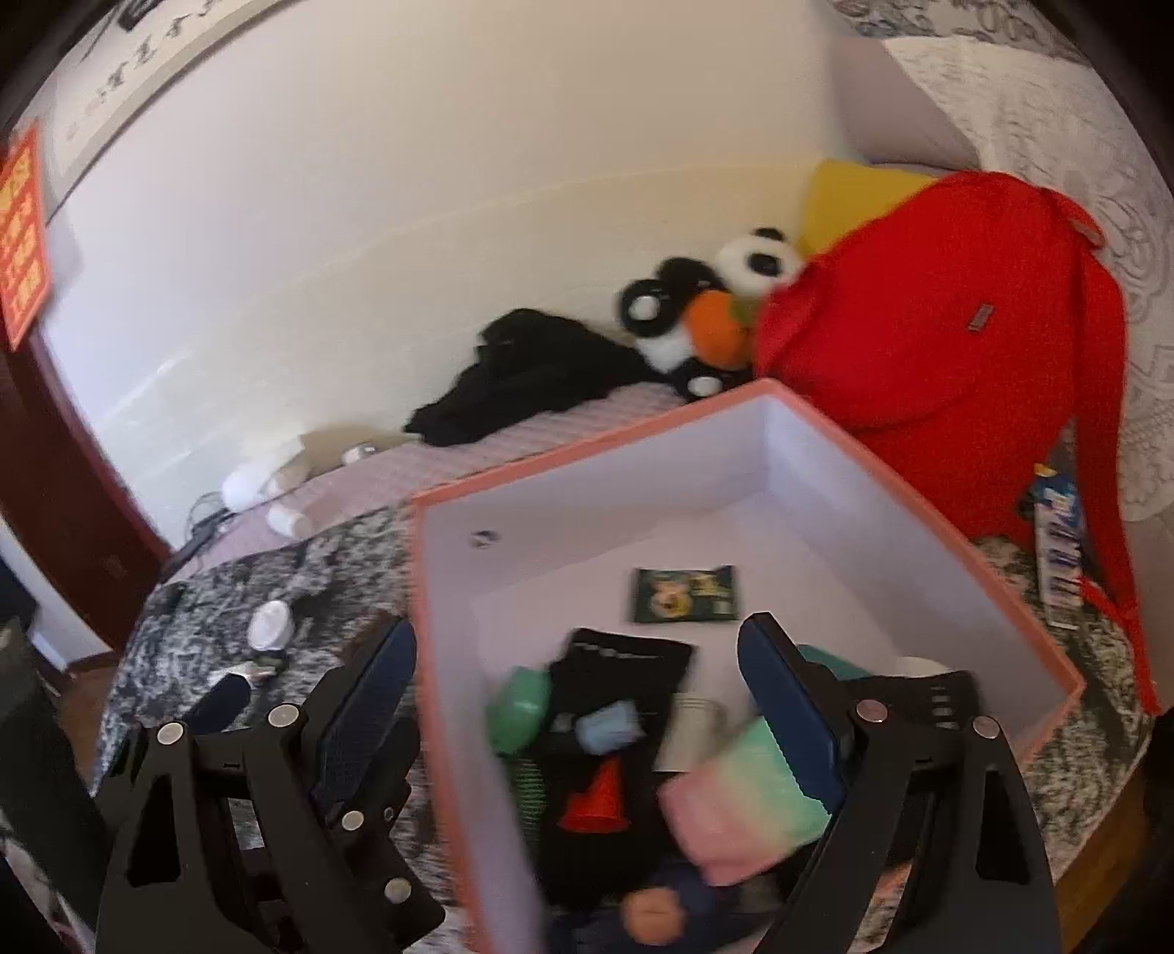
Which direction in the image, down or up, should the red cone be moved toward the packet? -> Up
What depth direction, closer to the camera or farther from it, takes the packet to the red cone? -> Closer
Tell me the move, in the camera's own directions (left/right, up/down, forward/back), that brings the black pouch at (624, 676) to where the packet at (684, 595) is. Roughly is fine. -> Right: 6 cm, then up: 5 cm, then forward: 6 cm
